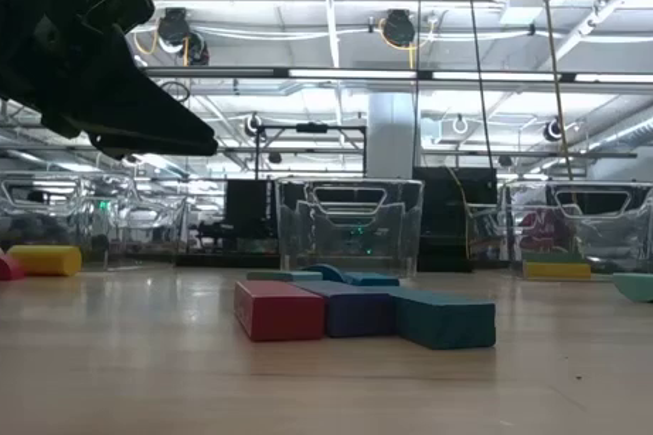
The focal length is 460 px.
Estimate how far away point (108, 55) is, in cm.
25.5
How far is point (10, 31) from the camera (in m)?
0.20
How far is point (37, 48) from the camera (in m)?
0.24
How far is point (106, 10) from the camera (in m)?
0.29
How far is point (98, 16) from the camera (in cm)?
29.2
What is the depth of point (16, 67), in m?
0.20
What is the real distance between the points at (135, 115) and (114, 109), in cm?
1.1
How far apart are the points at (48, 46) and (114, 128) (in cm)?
5.3
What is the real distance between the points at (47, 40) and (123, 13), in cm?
9.7
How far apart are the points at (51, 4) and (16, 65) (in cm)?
3.2
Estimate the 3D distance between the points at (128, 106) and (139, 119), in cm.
1.0
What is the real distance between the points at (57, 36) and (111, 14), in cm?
8.0
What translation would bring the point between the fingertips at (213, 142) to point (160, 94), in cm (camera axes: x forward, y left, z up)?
-2.9, 2.3, 2.5
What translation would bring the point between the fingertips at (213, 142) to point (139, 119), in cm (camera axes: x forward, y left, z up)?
-3.4, 3.3, 0.9
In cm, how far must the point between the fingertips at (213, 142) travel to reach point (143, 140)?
5.1
